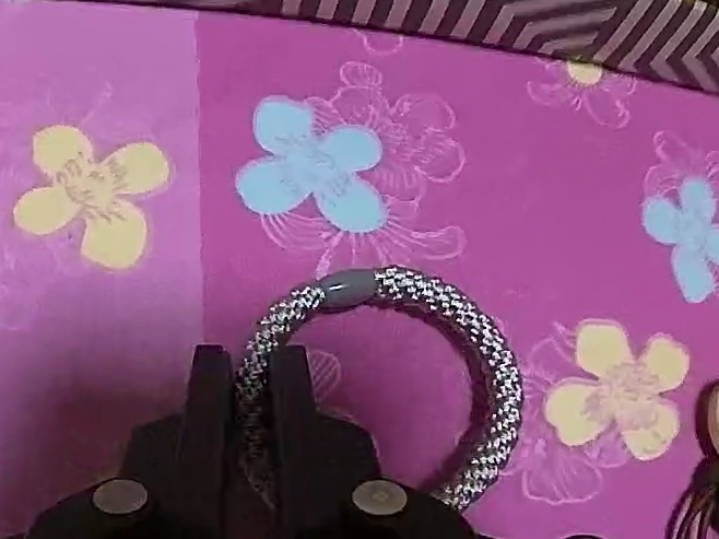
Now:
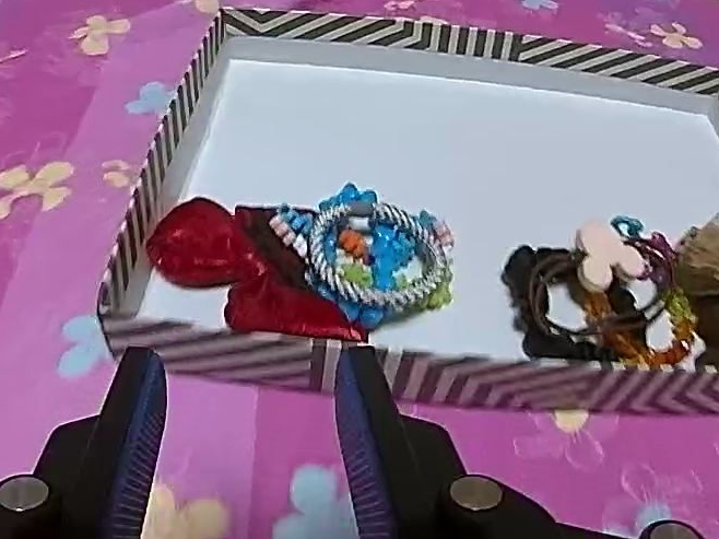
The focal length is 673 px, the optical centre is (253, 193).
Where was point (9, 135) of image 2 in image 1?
out of view
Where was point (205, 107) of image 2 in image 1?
out of view
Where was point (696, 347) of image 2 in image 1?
hidden
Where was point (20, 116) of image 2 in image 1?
out of view
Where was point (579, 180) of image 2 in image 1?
out of view
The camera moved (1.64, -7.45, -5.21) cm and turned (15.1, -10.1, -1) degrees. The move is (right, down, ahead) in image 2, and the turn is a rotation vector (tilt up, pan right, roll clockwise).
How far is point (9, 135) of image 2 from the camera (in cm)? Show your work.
Same point in image 1: out of view, so can't triangulate
Estimated depth: about 36.5 cm
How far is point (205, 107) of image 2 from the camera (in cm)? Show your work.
Same point in image 1: out of view, so can't triangulate
Estimated depth: about 36.2 cm
